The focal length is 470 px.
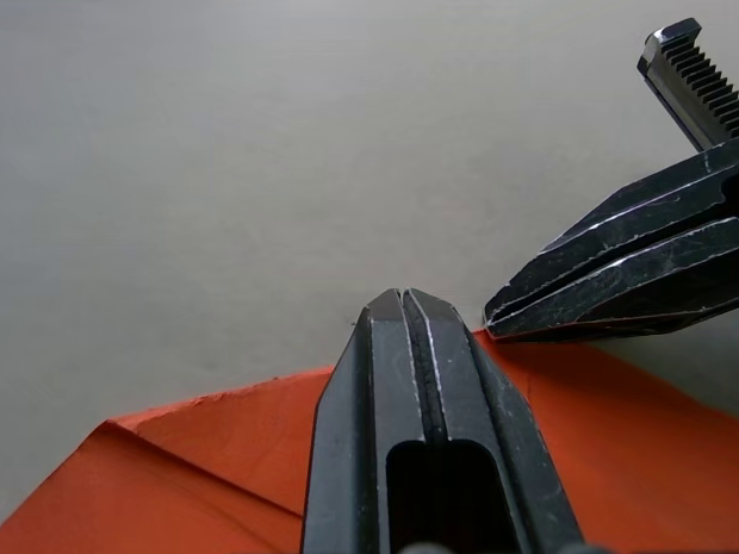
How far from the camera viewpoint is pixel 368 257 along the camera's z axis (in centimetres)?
12.0

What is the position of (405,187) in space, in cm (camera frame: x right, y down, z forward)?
(1.0, -2.6, 13.6)

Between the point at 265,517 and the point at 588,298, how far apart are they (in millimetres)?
76

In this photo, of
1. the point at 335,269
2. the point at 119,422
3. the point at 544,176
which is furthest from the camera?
the point at 544,176

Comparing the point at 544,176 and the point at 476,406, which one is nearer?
the point at 476,406

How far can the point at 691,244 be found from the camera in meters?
0.094

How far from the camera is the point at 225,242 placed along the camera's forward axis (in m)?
0.114

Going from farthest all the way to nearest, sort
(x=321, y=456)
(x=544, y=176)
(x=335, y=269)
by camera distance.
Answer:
(x=544, y=176) > (x=335, y=269) > (x=321, y=456)

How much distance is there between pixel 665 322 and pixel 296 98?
0.117 meters

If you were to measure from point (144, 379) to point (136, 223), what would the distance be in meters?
0.041

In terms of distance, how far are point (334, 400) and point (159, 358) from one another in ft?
0.159

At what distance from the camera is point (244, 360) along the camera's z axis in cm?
9.8

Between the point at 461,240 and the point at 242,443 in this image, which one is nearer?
the point at 242,443

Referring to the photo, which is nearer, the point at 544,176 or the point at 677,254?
the point at 677,254

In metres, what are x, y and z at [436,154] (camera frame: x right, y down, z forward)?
(0.021, -0.038, 0.146)

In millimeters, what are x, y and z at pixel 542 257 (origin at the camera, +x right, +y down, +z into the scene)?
(40, -4, 109)

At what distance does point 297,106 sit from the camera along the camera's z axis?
0.469 feet

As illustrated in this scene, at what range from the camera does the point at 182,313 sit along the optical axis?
0.102 meters

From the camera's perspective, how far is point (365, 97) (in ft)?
0.499

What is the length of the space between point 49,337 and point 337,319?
0.060m

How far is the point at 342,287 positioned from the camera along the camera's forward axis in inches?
4.47

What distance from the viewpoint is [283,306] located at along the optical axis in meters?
0.108

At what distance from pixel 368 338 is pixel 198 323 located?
47 millimetres
